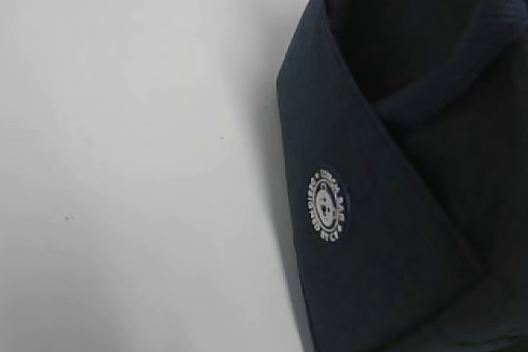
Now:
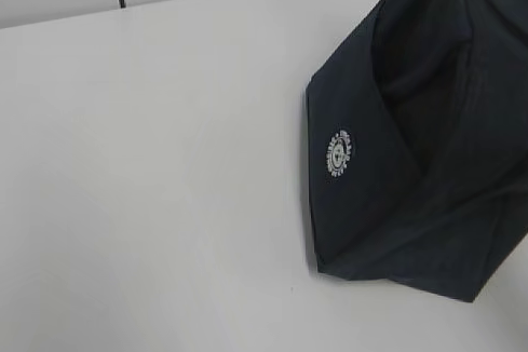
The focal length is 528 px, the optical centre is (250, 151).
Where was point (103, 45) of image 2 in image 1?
out of view
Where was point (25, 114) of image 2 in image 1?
out of view
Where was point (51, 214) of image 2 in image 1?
out of view
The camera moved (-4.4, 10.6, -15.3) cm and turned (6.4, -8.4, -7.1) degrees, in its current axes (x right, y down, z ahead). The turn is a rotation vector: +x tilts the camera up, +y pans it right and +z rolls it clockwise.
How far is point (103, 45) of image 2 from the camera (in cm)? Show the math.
Same point in image 1: out of view, so can't triangulate
Estimated depth ≈ 50.1 cm
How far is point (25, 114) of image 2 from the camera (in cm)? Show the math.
Same point in image 1: out of view, so can't triangulate
Estimated depth ≈ 45.5 cm
